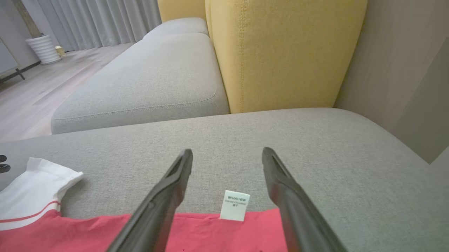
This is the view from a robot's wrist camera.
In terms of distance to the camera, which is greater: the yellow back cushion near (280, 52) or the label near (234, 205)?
the yellow back cushion
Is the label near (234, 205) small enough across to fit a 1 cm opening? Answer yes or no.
no
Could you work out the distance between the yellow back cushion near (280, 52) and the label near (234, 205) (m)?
I'd say 0.354 m.
